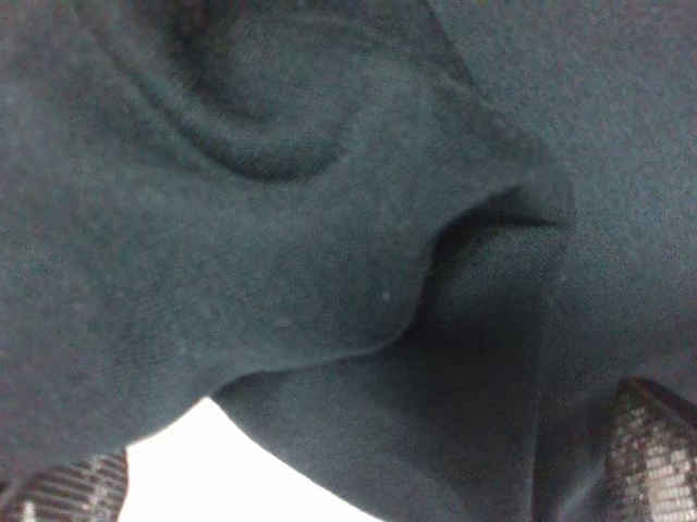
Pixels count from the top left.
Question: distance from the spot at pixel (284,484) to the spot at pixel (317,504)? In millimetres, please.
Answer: Estimated: 9 millimetres.

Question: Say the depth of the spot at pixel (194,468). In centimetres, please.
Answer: I'd say 14.3 centimetres.

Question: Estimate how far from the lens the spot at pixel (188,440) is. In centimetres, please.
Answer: Somewhere near 14.1 centimetres.

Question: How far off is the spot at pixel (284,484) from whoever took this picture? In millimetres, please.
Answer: Somewhere near 147 millimetres.

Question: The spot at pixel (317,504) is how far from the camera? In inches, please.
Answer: Around 5.9 inches.

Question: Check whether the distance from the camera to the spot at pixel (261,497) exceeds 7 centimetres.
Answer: yes

